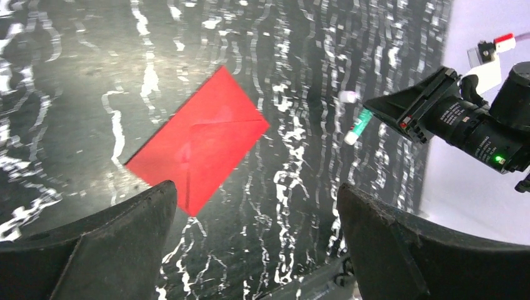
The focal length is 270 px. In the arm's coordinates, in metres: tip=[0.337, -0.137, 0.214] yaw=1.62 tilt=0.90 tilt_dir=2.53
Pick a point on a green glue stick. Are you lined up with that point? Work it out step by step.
Green glue stick: pixel (365, 117)
Going straight down, the gripper lands at: (150, 139)
Offset right in the image ≈ 0.329 m
Offset up in the image ≈ 0.013 m
Image right, in the arm's axes = (cos(yaw), sin(yaw)) = (cos(1.62), sin(1.62)) = (-0.049, 0.999)
Image up, in the arm's axes = (-sin(yaw), cos(yaw)) = (-0.999, -0.049)
Move = offset right * image right + offset up * image up = 0.329 * (-0.049, 0.999) + 0.013 * (-0.999, -0.049) = (-0.029, 0.328) m
Target = tip + move = (0.337, -0.137) + (-0.029, 0.328) = (0.308, 0.191) m
Distance to move = sqrt((-0.029)^2 + 0.328^2) = 0.329 m
Lined up (within 0.02 m)? 0.329 >= 0.02, so no
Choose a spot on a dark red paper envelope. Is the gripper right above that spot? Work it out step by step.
Dark red paper envelope: pixel (192, 153)
Going straight down, the gripper lands at: (150, 139)
Offset right in the image ≈ 0.046 m
Offset up in the image ≈ -0.021 m
Image right, in the arm's axes = (cos(yaw), sin(yaw)) = (cos(1.62), sin(1.62)) = (-0.049, 0.999)
Image up, in the arm's axes = (-sin(yaw), cos(yaw)) = (-0.999, -0.049)
Move = offset right * image right + offset up * image up = 0.046 * (-0.049, 0.999) + (-0.021) * (-0.999, -0.049) = (0.019, 0.047) m
Target = tip + move = (0.337, -0.137) + (0.019, 0.047) = (0.356, -0.090) m
Distance to move = sqrt(0.019^2 + 0.047^2) = 0.051 m
Lined up (within 0.02 m)? 0.051 >= 0.02, so no
